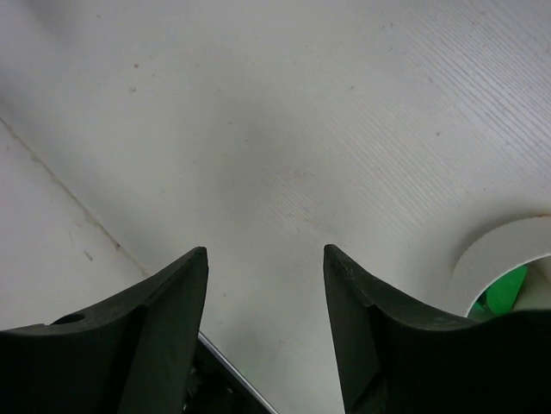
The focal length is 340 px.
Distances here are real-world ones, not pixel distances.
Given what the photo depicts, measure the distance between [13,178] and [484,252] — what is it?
0.602 m

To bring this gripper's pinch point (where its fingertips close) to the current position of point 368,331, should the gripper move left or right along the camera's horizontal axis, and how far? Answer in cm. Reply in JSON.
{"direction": "right", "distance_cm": 2.6}

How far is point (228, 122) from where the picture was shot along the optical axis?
361 mm

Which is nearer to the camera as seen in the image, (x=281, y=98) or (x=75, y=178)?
(x=281, y=98)

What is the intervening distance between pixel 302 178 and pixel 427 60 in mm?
153

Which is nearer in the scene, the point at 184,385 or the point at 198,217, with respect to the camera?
the point at 184,385

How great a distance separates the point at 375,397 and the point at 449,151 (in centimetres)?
27.5

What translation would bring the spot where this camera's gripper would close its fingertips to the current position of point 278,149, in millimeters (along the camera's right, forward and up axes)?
(6, 202, 81)

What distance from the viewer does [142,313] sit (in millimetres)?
80

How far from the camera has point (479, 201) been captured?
303 mm

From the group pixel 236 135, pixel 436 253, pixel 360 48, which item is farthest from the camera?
pixel 236 135

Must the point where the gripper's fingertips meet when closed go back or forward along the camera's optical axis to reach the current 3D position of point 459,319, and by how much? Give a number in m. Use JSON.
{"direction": "back", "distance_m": 0.075}

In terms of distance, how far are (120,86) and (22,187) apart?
24.1 centimetres

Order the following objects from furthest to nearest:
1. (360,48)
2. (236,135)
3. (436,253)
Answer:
1. (236,135)
2. (436,253)
3. (360,48)

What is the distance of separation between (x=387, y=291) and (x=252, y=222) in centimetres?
29.8

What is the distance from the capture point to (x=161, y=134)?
39.2 centimetres

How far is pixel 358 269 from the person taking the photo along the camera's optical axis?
11.2 centimetres

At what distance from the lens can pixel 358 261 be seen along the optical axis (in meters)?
0.357

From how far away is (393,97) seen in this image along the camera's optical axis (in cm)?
30.3

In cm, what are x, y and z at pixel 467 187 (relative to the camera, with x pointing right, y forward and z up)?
(17.1, 30.3, 2.0)

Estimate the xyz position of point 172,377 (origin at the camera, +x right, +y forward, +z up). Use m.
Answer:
(-0.031, 0.099, -0.049)

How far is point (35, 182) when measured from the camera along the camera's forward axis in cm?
48.1

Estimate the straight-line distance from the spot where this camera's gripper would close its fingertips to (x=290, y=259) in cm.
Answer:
23.7

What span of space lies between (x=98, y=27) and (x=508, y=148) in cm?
43.7

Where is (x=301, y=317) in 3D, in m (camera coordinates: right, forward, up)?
(0.029, 0.400, -0.127)

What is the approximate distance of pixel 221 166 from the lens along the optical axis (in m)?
0.378

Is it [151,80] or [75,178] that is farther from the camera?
[75,178]
